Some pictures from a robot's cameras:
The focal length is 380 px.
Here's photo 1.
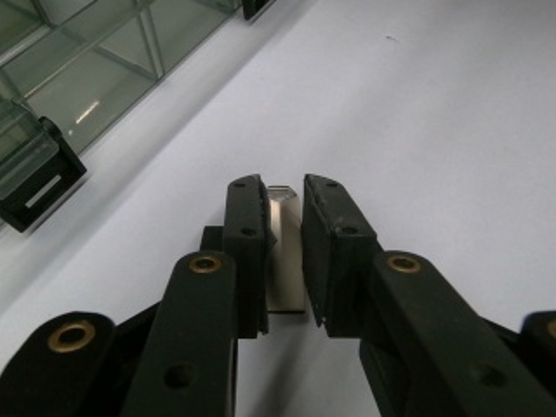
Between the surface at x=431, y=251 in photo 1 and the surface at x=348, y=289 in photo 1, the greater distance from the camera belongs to the surface at x=431, y=251 in photo 1.
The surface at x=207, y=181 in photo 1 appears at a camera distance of one hundred twenty-three millimetres.
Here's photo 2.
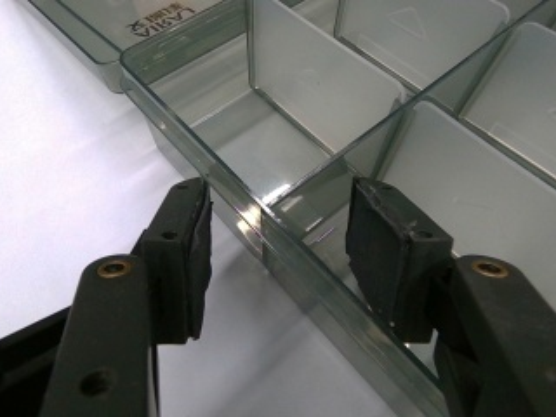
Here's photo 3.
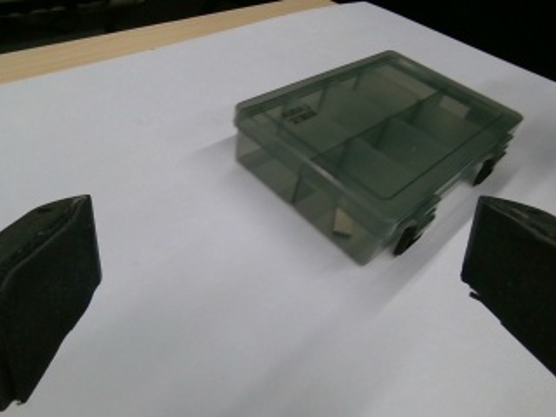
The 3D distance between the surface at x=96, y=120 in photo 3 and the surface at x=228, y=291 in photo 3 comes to one hundred eighty-seven millimetres.
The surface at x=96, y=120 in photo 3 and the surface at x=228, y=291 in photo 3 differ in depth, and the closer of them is the surface at x=228, y=291 in photo 3.
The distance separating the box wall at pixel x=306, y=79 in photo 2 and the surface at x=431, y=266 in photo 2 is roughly seventy-nine millimetres.
